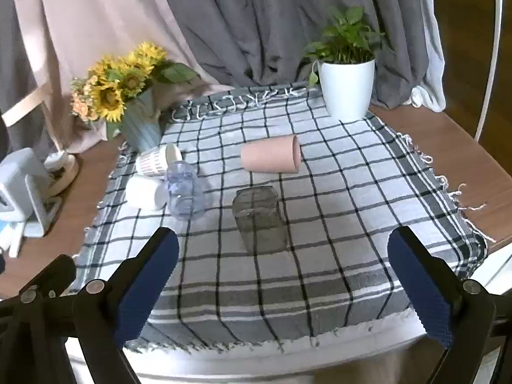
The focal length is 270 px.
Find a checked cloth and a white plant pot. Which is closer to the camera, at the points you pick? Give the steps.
Checked cloth: at (363, 181), depth ≈ 49.7 cm
White plant pot: at (346, 85), depth ≈ 60.6 cm
Depths: 49.7 < 60.6
Answer: checked cloth
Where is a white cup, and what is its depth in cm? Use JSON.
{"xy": [151, 163], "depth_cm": 55.6}
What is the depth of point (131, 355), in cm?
44.0
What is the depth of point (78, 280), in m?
0.37
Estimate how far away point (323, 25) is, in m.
0.71
